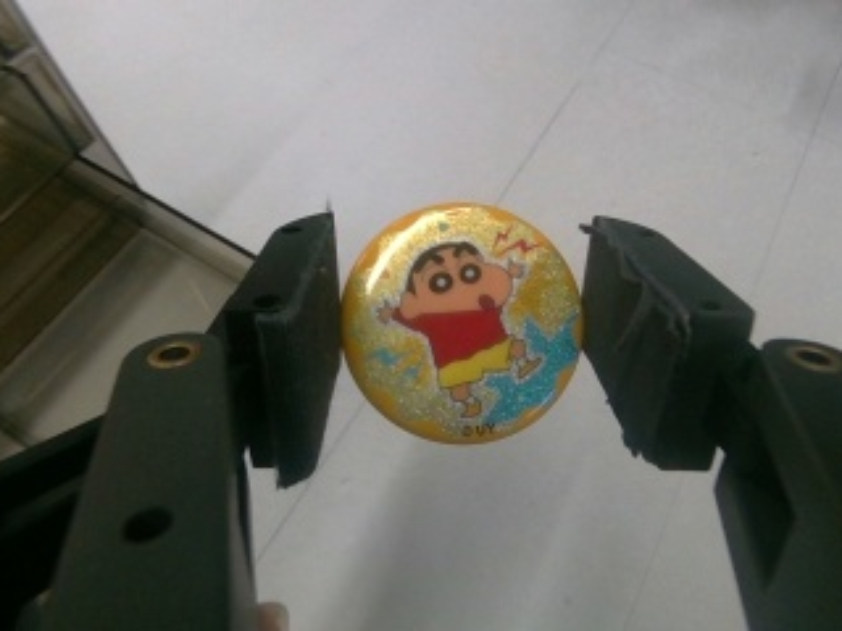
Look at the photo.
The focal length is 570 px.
The span of the round cartoon-character badge from edge to edge is 41 mm.
